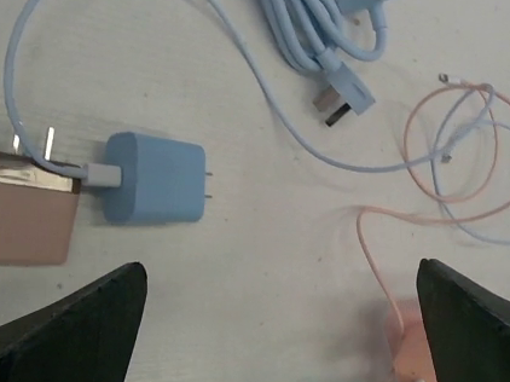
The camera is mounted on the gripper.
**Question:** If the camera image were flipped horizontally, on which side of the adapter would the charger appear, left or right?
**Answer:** Left.

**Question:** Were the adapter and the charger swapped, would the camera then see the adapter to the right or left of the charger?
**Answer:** Right.

